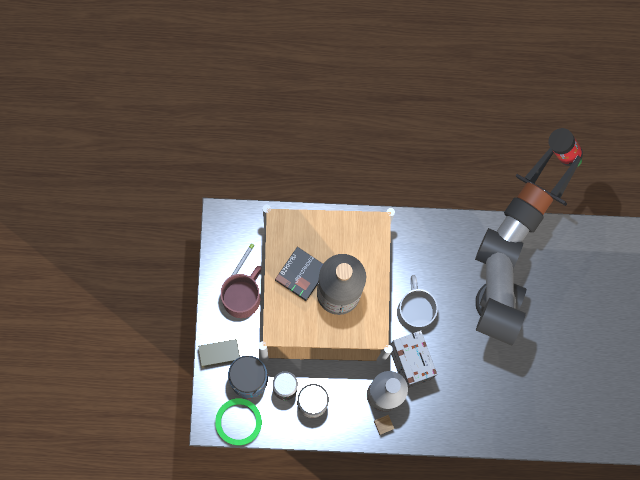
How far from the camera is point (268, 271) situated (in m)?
3.182

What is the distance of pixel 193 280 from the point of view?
426.2cm

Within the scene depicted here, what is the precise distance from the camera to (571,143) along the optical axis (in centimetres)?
322.4

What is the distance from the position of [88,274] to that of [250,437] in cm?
104.0

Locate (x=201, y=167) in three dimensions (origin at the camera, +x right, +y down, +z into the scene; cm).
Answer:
(-32.2, -19.7, 431.1)

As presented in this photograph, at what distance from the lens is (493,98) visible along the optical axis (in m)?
4.359

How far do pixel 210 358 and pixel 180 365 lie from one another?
2.776ft

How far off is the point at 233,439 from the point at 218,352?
189 millimetres

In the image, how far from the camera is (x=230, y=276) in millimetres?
3360

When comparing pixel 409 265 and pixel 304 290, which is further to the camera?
pixel 409 265

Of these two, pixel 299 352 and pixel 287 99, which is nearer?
pixel 299 352

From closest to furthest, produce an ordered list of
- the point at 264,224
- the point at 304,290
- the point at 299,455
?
1. the point at 304,290
2. the point at 264,224
3. the point at 299,455

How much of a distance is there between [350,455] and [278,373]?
3.110ft

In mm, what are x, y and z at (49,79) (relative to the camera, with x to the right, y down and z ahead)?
(-741, -440, 4342)

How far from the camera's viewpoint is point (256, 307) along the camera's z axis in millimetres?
3411

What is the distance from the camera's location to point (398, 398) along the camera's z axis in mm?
3223

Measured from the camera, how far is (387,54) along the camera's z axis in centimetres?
437.3
